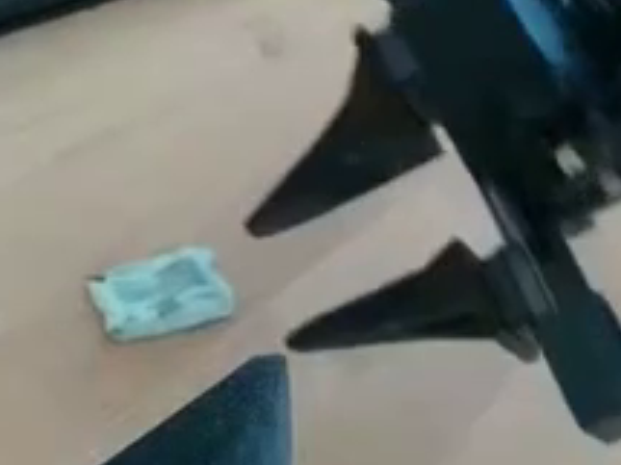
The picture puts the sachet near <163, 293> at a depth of 364 mm.
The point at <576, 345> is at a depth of 247 mm.
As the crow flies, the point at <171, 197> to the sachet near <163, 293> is 49 mm.
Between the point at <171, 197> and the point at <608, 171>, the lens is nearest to the point at <608, 171>.
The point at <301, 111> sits 460 mm from the camera.
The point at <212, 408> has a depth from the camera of 91 mm.
